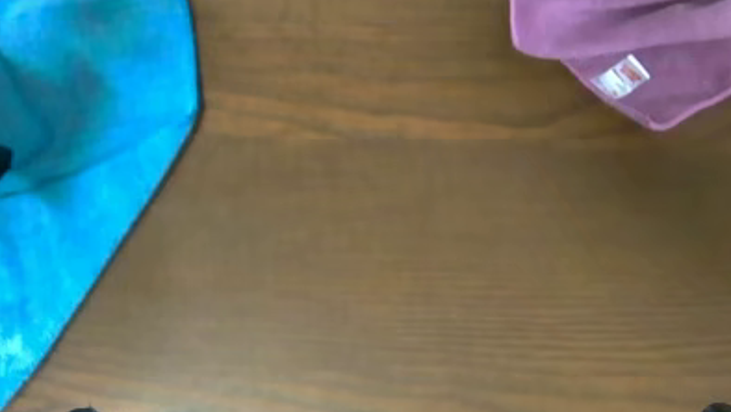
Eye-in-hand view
the depth at the cloth at (28, 294) in cm? Roughly is fine. -> 39 centimetres
what is distance between pixel (466, 386) and the cloth at (28, 294)
Use cm. Roughly is fine. -> 29 centimetres
Find the depth of pixel (390, 409). Use cm. Roughly is fine. -> 37 centimetres
Pixel (466, 386) nearer to the lens than pixel (349, 60)? Return a boolean. -> true
How far apart are pixel (390, 409) and pixel (349, 60) in real space, point to point in cm? Roughly is fine. -> 24 centimetres
please estimate depth for pixel (307, 386)
Use cm. Roughly is fine. -> 37 centimetres
Can you tell how far pixel (218, 201) is from the camera in cm? Roughly is fine. -> 41 centimetres
Estimate how far from the lens pixel (531, 60) is. Use cm. Roughly is fine. -> 42 centimetres
